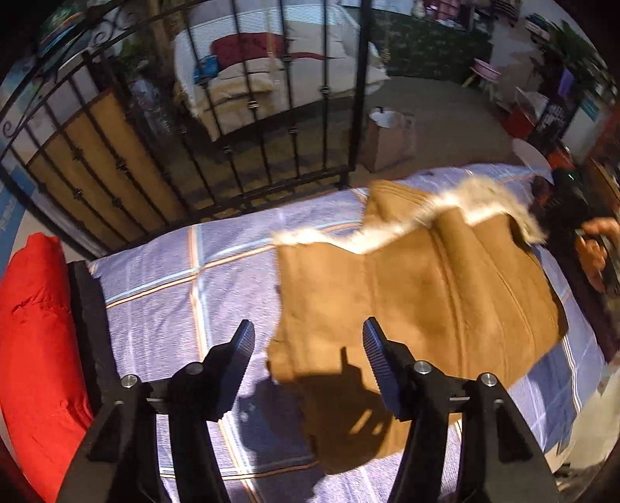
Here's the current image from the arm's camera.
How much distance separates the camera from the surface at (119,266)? 14.9 in.
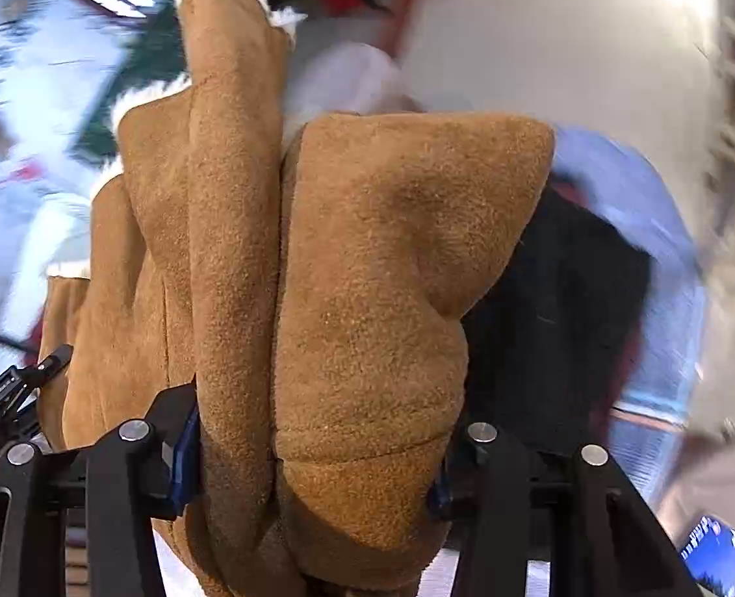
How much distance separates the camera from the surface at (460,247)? 3.4 in.
